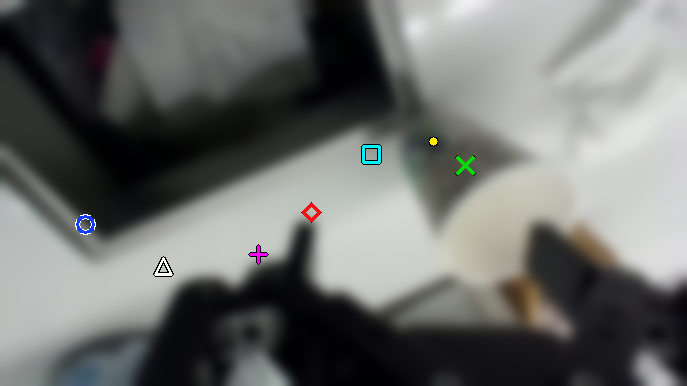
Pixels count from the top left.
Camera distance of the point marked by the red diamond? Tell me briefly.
Somewhere near 33.9 cm.

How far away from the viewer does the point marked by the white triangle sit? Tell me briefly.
Roughly 33.8 cm from the viewpoint.

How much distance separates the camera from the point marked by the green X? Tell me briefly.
Its depth is about 23.5 cm.

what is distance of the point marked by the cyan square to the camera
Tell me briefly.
Close to 32.0 cm.

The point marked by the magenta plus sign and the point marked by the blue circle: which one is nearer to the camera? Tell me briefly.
The point marked by the blue circle is nearer.

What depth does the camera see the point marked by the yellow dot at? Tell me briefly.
I'd say 27.1 cm.

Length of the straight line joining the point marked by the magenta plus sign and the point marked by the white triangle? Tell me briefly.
~8.0 cm

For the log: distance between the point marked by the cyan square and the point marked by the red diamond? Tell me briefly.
My estimate is 7.2 cm.

